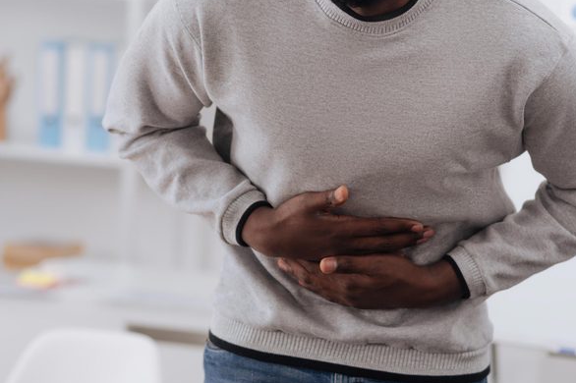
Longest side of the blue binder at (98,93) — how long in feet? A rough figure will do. roughly 1 foot
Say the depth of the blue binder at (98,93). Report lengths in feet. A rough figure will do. roughly 15 feet
